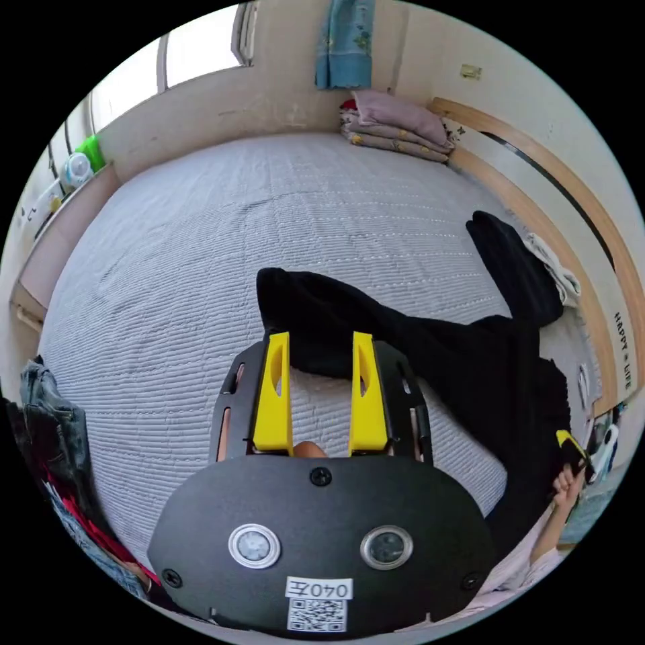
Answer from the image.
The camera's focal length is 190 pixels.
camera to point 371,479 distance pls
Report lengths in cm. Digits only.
4.5
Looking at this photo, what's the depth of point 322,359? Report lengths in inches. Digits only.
9.6
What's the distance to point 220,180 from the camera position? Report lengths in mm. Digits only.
487
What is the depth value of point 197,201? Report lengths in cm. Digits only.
42.2
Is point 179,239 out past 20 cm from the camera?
Yep.
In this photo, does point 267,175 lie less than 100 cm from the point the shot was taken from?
Yep.
